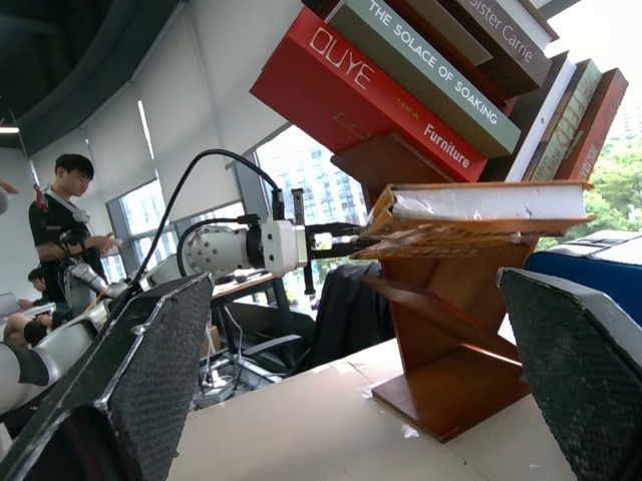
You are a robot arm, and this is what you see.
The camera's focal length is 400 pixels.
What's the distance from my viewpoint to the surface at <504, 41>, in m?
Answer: 0.355m
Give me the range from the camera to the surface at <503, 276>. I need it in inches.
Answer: 4.1in
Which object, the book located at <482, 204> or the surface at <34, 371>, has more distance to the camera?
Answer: the surface at <34, 371>
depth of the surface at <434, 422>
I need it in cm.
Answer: 42.7cm
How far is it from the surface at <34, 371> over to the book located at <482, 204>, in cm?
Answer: 46.6cm
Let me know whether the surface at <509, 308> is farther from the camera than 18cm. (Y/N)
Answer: N
